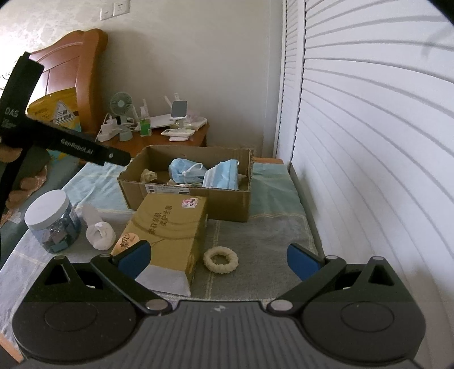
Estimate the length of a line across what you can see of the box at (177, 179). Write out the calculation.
Physical size ≈ 24.4 cm
Endpoints: (118, 175), (250, 185)
Size in pixels = √((250 − 118)² + (185 − 175)²) = 132 px
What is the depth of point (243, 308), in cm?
5.4
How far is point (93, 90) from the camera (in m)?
0.778
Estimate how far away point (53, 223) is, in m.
0.264
